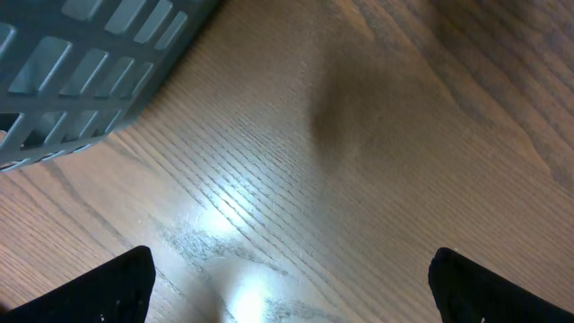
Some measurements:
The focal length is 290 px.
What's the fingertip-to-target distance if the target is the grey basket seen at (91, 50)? 125 millimeters.
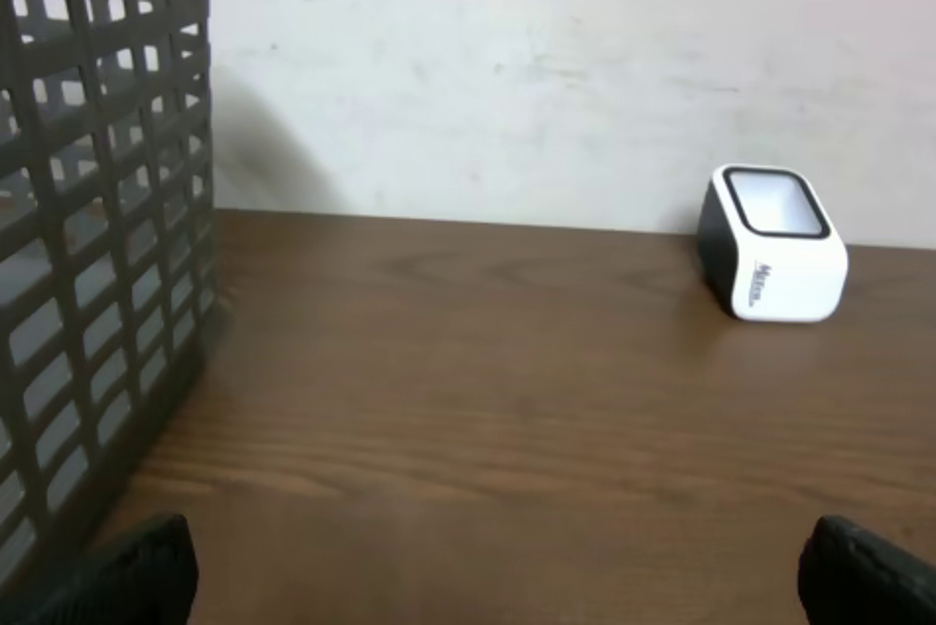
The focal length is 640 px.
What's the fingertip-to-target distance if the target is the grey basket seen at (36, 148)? 194 millimeters.
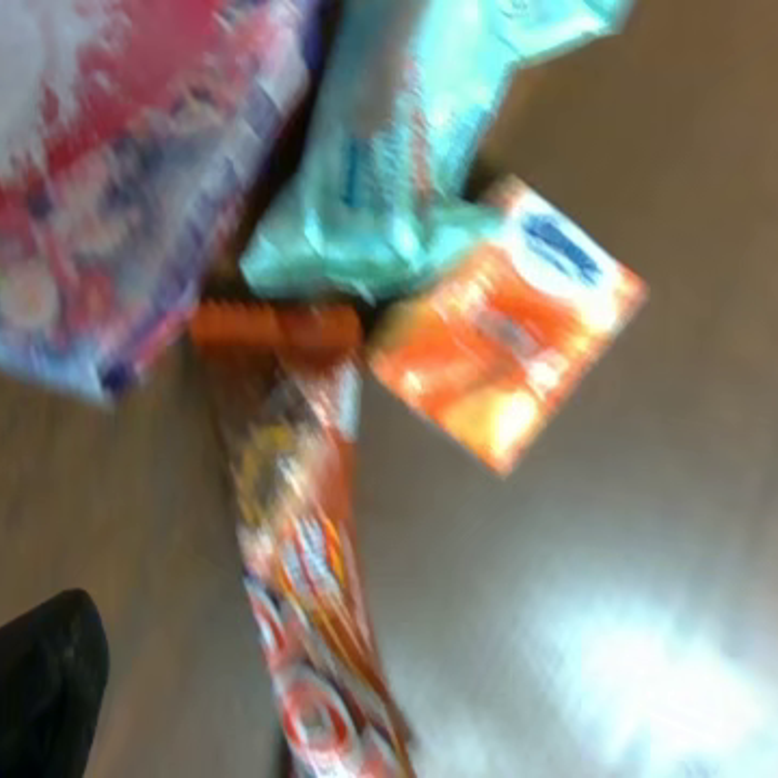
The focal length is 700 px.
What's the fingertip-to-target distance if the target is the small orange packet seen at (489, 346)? 118 millimeters.
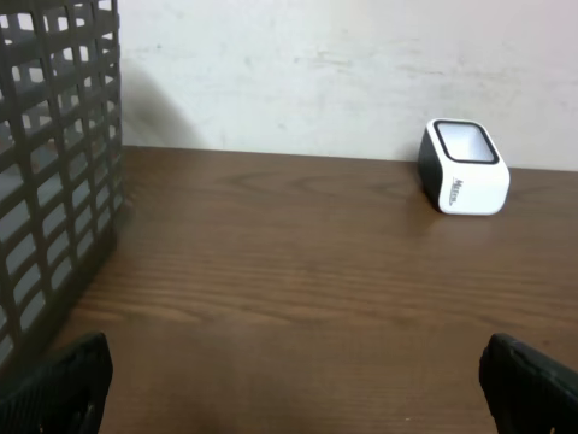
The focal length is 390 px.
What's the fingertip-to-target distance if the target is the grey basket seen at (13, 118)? 194 millimeters.
